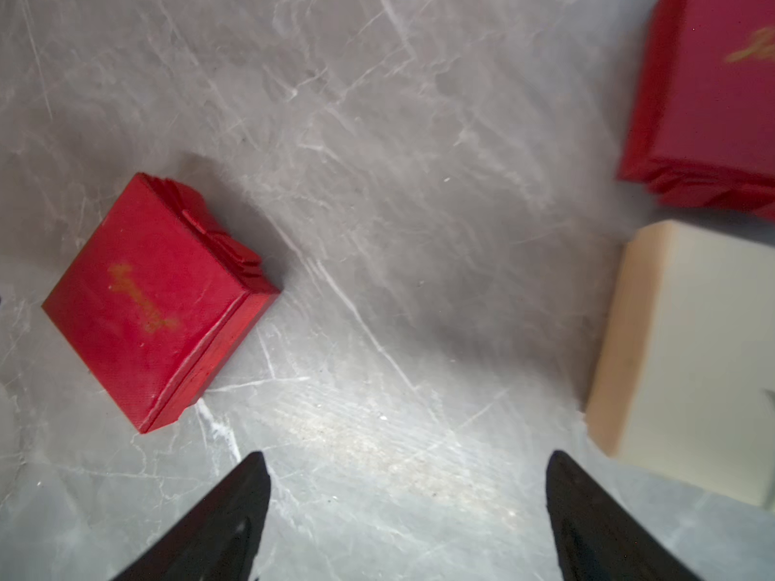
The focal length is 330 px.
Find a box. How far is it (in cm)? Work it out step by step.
Pixel: (162, 293)
Endpoints: (96, 377), (216, 222)
Apparent size = sqrt((216 - 96)^2 + (377 - 222)^2) = 196 px
True size ≈ 9.2 cm
Distance = focal length * true size / apparent size = 330 * 9.2 / 196 = 15.5 cm
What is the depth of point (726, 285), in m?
0.118
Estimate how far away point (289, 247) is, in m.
0.184
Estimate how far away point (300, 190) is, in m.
0.184
